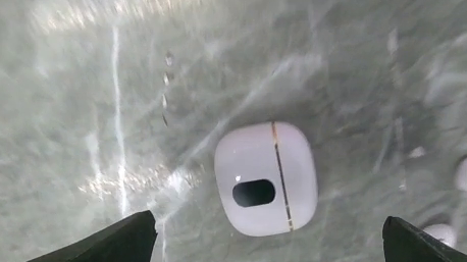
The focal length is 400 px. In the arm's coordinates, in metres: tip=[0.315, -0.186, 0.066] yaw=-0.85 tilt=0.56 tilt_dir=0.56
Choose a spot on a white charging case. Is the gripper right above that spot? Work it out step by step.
White charging case: pixel (266, 177)
Where the gripper would land: (264, 193)
Error right in the picture ≈ 0.001 m
Error up in the picture ≈ 0.007 m
Picture right, in the arm's axes = (cos(yaw), sin(yaw)) = (cos(-0.85), sin(-0.85)) = (0.660, -0.751)
Picture up, in the arm's axes = (-sin(yaw), cos(yaw)) = (0.751, 0.660)
Move = error right × picture right + error up × picture up = 0.001 × (0.660, -0.751) + 0.007 × (0.751, 0.660) = (0.006, 0.004) m
Goal = tip + move = (0.315, -0.186) + (0.006, 0.004) = (0.321, -0.182) m
Length of the move = √(0.006² + 0.004²) = 0.007 m
Lined up (within 0.02 m)? 0.007 < 0.02, so yes
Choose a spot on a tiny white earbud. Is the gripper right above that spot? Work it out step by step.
Tiny white earbud: pixel (443, 229)
Where the gripper would land: (264, 193)
Error right in the picture ≈ 0.094 m
Error up in the picture ≈ -0.029 m
Picture right, in the arm's axes = (cos(yaw), sin(yaw)) = (cos(-0.85), sin(-0.85)) = (0.660, -0.751)
Picture up, in the arm's axes = (-sin(yaw), cos(yaw)) = (0.751, 0.660)
Move = error right × picture right + error up × picture up = 0.094 × (0.660, -0.751) + (-0.029) × (0.751, 0.660) = (0.040, -0.090) m
Goal = tip + move = (0.315, -0.186) + (0.040, -0.090) = (0.355, -0.276) m
Length of the move = √(0.040² + (-0.090)²) = 0.098 m
Lined up (within 0.02 m)? 0.098 ≥ 0.02, so no
